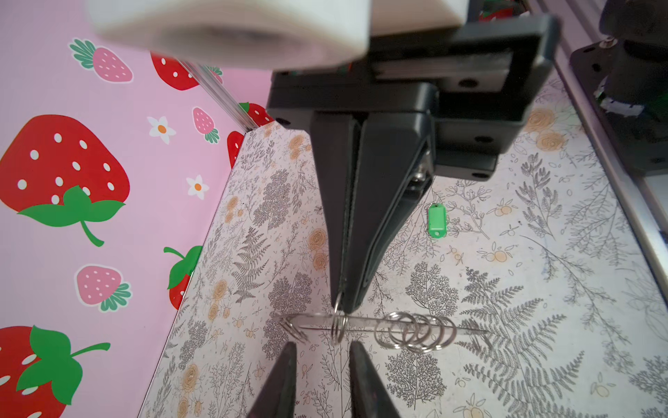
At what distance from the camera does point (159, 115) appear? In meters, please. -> 0.569 meters.
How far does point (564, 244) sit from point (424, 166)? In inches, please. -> Approximately 10.3 inches.
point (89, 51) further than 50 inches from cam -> no
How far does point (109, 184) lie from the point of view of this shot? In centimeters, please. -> Looks like 47.4 centimeters.
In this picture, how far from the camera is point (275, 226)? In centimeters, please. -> Maybe 48.8 centimeters.
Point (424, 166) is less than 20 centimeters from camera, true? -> yes
